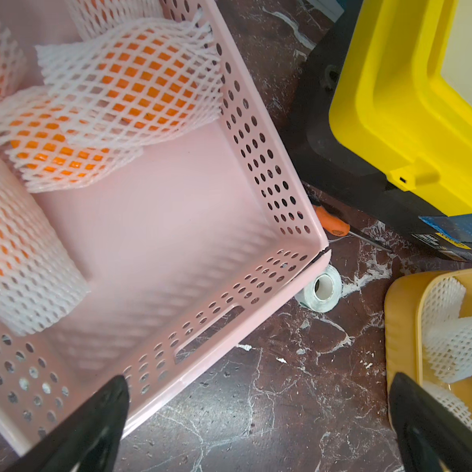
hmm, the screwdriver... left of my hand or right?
right

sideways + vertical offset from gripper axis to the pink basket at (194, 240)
6.6 cm to the left; 4.0 cm down

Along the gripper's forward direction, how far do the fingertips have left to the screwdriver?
23.2 cm

